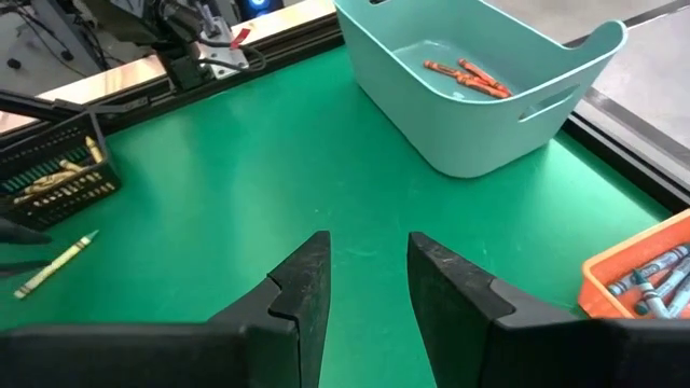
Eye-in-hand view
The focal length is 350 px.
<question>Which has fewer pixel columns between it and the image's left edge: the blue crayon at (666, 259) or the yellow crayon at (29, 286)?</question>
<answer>the yellow crayon</answer>
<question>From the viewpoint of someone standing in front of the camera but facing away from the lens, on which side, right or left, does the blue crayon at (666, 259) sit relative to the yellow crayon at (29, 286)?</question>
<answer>right</answer>
